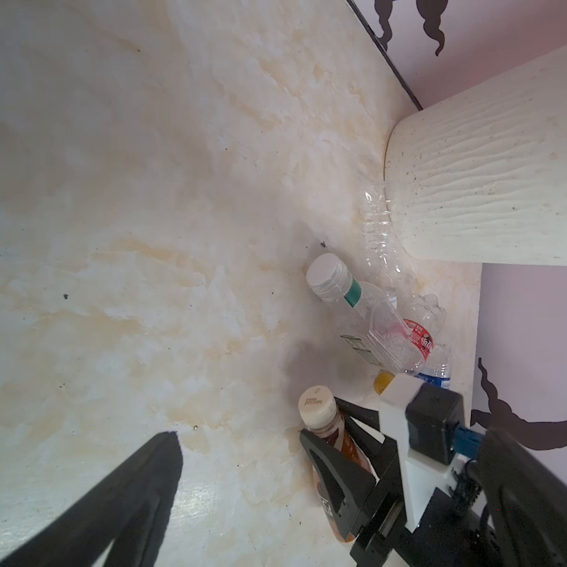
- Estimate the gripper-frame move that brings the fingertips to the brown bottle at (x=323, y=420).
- 0.1 centimeters to the left, 14.6 centimeters down, 13.1 centimeters forward
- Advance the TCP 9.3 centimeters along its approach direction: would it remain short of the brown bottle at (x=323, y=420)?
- yes
